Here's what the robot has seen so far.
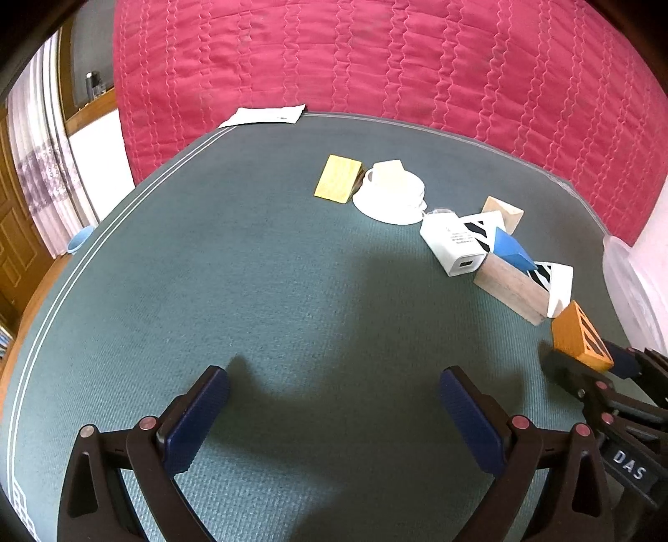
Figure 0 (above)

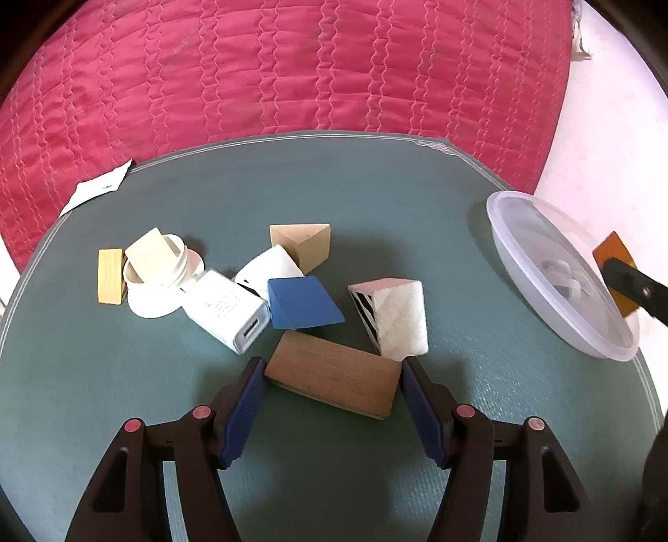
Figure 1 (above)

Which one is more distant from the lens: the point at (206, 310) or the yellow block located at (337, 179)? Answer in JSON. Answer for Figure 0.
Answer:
{"result": "yellow block located at (337, 179)"}
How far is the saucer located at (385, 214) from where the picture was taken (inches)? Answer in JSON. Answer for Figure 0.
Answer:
{"result_in": 7.5}
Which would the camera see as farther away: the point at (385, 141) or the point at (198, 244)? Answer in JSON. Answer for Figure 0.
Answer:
{"result": "point at (385, 141)"}
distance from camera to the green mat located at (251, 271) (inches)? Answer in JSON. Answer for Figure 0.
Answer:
{"result_in": 6.1}
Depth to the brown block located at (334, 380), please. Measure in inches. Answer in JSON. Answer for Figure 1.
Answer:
{"result_in": 4.3}
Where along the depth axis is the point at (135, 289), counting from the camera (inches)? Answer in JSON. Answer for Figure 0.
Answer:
{"result_in": 5.5}
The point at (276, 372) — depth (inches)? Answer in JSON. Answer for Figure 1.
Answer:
{"result_in": 4.3}
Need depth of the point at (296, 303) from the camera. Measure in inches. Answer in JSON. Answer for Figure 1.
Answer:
{"result_in": 5.1}
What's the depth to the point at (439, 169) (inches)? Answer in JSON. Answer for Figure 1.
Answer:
{"result_in": 13.0}
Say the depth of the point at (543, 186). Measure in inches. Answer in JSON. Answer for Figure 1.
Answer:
{"result_in": 25.4}
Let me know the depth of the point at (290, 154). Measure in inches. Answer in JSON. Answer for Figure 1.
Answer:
{"result_in": 12.4}
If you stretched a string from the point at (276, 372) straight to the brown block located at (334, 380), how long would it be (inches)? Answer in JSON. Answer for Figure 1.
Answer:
{"result_in": 1.0}
